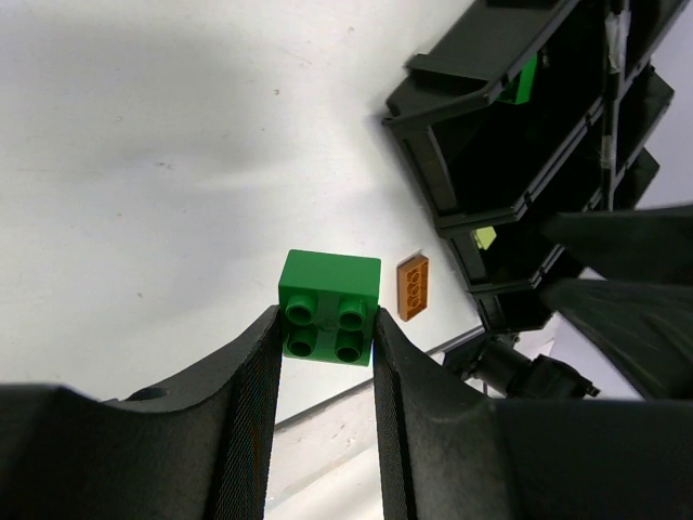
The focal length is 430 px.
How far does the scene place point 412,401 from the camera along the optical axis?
0.070m

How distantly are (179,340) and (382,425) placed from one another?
207mm

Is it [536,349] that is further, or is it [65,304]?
[536,349]

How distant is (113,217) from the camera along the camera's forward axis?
217 mm

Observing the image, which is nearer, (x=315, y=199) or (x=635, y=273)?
(x=635, y=273)

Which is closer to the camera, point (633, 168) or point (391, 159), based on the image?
point (391, 159)

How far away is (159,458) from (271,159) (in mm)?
230

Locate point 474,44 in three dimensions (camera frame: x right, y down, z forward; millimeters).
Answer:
(88, -147, 283)

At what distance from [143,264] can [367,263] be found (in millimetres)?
158

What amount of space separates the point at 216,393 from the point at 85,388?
8.76 inches

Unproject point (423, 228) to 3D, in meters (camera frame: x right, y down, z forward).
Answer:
(0.074, -0.033, 0.399)

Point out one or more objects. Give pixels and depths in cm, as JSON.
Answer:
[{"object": "green brick", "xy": [330, 307], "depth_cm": 13.4}]

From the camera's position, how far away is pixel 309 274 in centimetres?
13.3

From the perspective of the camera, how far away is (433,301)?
1.542 ft

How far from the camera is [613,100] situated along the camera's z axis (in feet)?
1.156

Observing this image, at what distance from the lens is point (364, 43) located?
0.270 meters

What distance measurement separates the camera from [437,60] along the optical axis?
28.6 centimetres

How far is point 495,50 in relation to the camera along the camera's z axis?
26.9cm
